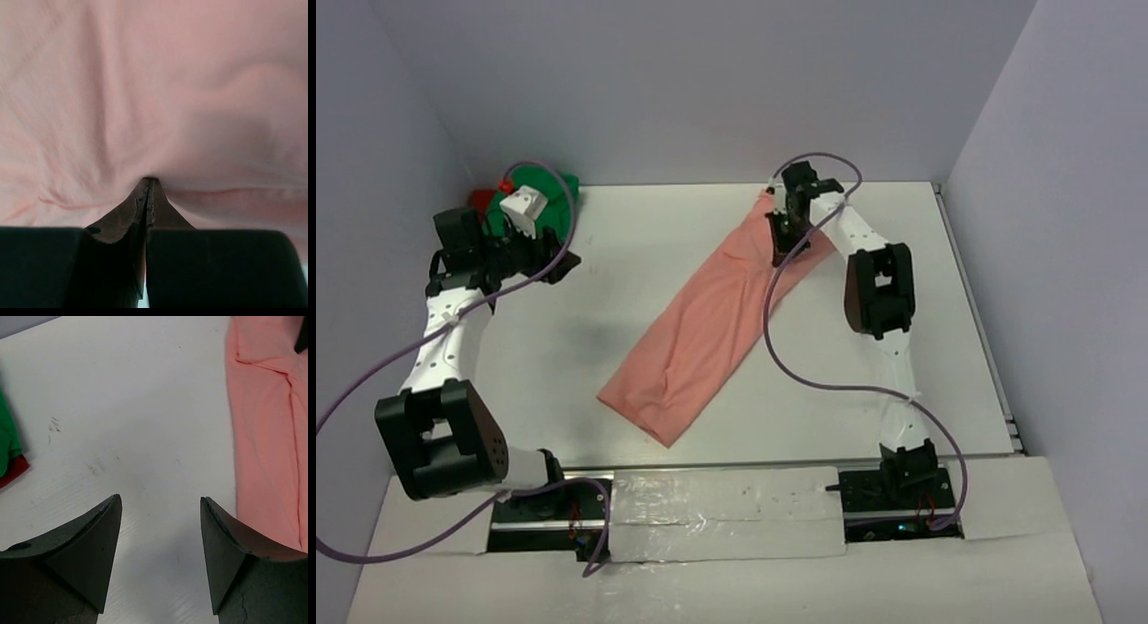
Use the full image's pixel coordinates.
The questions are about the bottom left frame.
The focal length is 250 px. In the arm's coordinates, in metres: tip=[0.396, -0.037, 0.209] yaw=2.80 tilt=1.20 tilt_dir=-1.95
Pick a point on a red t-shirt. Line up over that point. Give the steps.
Red t-shirt: pixel (10, 477)
Spot straight below the gripper: (149, 530)
Error right in the picture: about -0.180 m
Error up in the picture: about 0.059 m
Picture right, in the arm's axes = (cos(yaw), sin(yaw)) = (cos(2.80), sin(2.80)) = (-0.942, 0.335)
Picture up, in the arm's axes = (-sin(yaw), cos(yaw)) = (-0.335, -0.942)
Move = error right * picture right + error up * picture up = -0.180 * (-0.942, 0.335) + 0.059 * (-0.335, -0.942) = (0.150, -0.116) m
New position = tip + move = (0.396, -0.037) + (0.150, -0.116) = (0.546, -0.153) m
Distance to move = sqrt(0.150^2 + (-0.116)^2) = 0.190 m
Lined up to begin with (within 0.02 m)? 0.190 >= 0.02, so no
